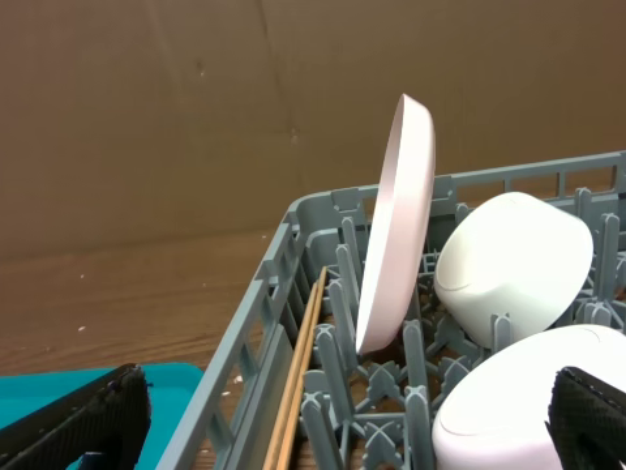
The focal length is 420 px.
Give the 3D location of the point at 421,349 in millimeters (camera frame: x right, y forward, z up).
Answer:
(66, 250, -69)

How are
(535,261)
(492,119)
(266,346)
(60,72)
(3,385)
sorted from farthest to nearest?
(60,72) → (492,119) → (3,385) → (266,346) → (535,261)

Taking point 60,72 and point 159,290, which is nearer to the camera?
point 159,290

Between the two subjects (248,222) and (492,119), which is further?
(248,222)

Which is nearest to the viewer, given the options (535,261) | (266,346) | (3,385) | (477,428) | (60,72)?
(477,428)

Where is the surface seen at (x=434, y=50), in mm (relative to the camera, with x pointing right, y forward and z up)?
(156, 525, 235)

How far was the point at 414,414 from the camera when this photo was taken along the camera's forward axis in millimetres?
199

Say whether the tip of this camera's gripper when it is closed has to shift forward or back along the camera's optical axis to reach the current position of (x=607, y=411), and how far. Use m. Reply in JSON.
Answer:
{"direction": "back", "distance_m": 0.024}

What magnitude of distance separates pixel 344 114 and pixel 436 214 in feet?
0.730

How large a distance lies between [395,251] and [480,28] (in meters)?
0.425

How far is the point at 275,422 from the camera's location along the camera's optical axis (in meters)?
0.284

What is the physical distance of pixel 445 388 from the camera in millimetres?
290

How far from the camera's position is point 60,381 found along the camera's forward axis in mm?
419

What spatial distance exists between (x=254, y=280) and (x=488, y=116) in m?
0.412

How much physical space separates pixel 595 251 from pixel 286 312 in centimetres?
30.8

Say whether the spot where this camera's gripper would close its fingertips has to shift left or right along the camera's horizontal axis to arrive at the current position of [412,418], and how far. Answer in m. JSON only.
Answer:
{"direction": "right", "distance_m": 0.040}

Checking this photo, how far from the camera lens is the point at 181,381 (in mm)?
381

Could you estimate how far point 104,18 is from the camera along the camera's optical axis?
57.2cm

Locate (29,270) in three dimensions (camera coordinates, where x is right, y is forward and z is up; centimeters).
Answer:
(-45.9, 72.3, -5.8)

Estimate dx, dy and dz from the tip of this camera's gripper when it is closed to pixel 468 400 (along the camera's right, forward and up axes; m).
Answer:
(0.065, 0.098, -0.043)

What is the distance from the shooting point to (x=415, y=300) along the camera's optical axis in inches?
10.14

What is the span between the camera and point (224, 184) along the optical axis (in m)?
0.655

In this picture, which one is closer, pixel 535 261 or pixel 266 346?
pixel 535 261

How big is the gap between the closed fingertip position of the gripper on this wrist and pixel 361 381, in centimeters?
25.4

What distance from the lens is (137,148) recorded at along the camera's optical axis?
0.650 metres

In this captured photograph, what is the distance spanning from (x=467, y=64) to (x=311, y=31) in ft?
0.673

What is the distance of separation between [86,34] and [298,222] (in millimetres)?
413
